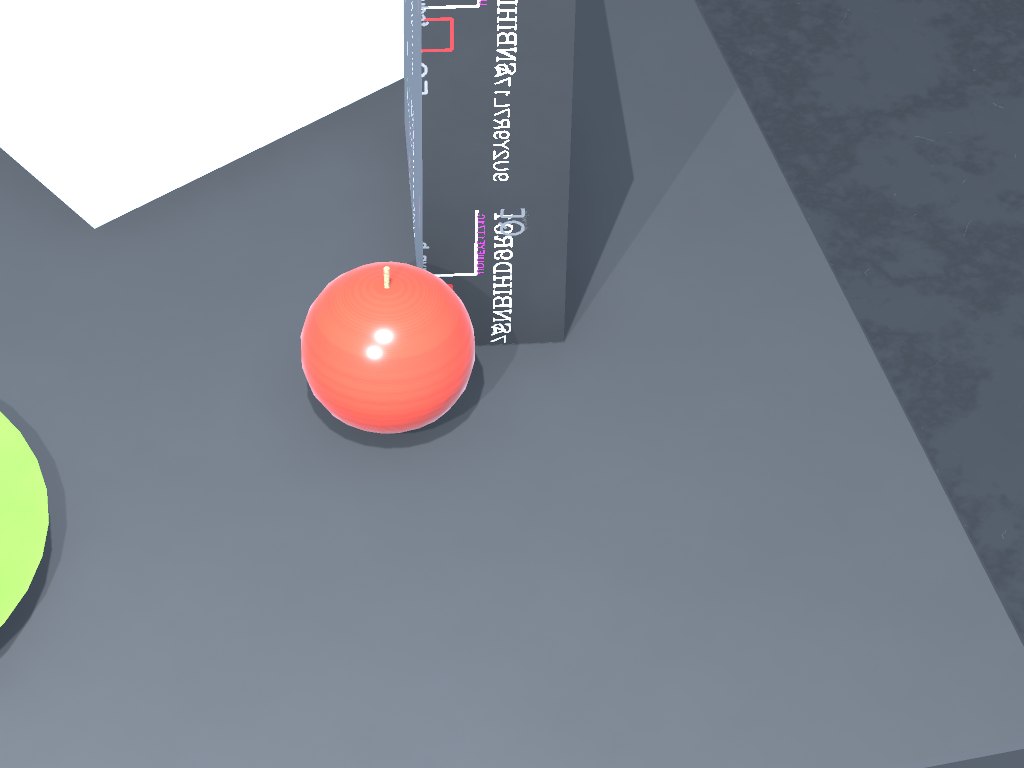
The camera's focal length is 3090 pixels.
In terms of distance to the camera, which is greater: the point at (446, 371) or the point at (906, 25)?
The point at (906, 25)

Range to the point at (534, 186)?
132 cm

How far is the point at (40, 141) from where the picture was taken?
144 cm

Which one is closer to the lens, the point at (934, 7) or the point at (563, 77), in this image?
The point at (563, 77)

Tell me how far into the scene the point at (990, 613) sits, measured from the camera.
126 cm

